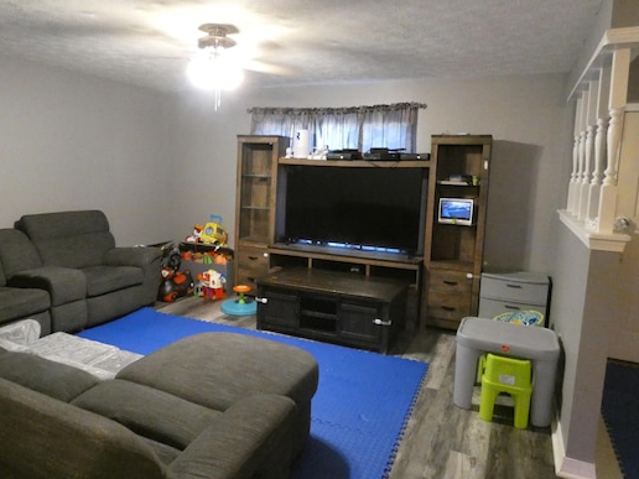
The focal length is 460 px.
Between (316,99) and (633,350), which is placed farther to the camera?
(316,99)

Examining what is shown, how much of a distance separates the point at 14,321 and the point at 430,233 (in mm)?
3450

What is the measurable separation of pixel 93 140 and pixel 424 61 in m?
3.48

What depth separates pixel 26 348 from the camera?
2.83 metres

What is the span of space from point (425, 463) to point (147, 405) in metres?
1.41

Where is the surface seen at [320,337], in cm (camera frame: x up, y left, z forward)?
(-82, 0, 388)

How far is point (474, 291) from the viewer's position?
4126 mm

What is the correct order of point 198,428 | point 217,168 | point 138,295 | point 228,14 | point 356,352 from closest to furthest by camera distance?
1. point 198,428
2. point 228,14
3. point 356,352
4. point 138,295
5. point 217,168

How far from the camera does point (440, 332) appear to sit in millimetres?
4249

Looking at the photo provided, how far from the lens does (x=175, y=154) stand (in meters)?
5.85

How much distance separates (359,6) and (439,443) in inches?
95.8

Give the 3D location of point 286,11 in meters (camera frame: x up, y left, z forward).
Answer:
(1.33, 0.19, 2.63)

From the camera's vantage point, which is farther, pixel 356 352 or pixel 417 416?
pixel 356 352

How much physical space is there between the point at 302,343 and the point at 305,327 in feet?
0.63

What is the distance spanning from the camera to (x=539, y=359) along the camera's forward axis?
2.67 m

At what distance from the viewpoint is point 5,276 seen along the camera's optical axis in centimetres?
371

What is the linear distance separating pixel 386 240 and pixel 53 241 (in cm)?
318

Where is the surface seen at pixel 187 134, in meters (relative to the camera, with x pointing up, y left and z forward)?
(1.34, 1.68, 5.72)

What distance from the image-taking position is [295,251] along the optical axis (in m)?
4.57

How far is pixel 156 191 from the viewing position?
18.8 feet

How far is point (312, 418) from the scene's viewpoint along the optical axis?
270cm

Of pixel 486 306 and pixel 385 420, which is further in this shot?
pixel 486 306

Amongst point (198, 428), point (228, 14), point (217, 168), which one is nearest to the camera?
point (198, 428)
